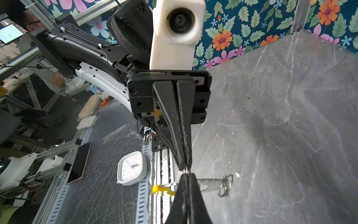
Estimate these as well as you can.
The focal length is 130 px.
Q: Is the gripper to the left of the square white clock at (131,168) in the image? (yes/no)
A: no
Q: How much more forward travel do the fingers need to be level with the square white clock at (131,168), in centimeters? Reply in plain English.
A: Close to 23.7 cm.
